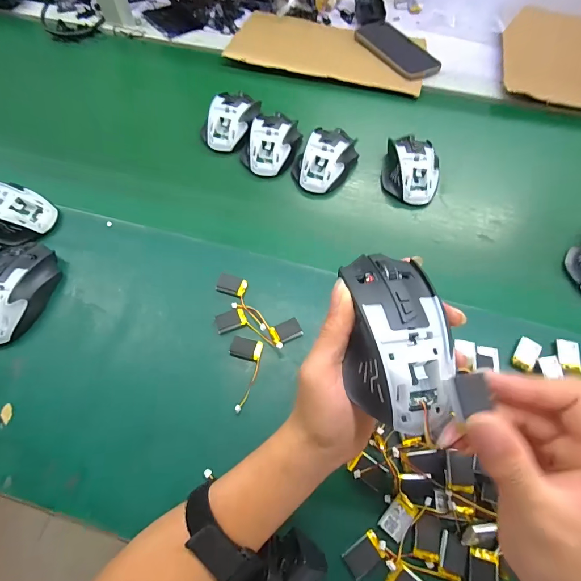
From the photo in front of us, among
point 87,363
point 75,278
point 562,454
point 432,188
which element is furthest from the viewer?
point 432,188

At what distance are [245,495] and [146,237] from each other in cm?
32.1

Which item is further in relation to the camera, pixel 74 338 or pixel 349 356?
pixel 74 338

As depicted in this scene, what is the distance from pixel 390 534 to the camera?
11.52 inches

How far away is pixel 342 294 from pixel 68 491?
0.977 feet

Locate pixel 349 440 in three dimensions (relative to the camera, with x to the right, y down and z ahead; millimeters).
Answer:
(38, 96, 230)

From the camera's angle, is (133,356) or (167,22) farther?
(167,22)

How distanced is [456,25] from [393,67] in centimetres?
21.5

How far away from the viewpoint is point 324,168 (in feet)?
1.572

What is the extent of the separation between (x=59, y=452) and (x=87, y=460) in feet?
0.090

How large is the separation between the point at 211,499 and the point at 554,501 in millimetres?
200

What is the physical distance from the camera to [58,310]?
397 mm

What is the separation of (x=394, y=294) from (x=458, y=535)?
223 millimetres

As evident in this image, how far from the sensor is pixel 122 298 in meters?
0.403

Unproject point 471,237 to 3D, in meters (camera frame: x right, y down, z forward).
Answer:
(0.237, -0.069, 0.468)

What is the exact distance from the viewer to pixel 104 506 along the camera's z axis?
0.306 m

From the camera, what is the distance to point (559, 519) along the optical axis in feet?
0.546

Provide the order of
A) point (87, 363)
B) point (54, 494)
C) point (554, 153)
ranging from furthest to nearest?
point (554, 153), point (87, 363), point (54, 494)

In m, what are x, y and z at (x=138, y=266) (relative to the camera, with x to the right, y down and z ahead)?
(-0.180, -0.028, 0.422)

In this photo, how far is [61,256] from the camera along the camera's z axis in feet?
1.401

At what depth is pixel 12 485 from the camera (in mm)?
318

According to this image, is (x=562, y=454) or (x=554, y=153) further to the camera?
(x=554, y=153)

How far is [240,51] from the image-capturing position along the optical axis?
61.4cm
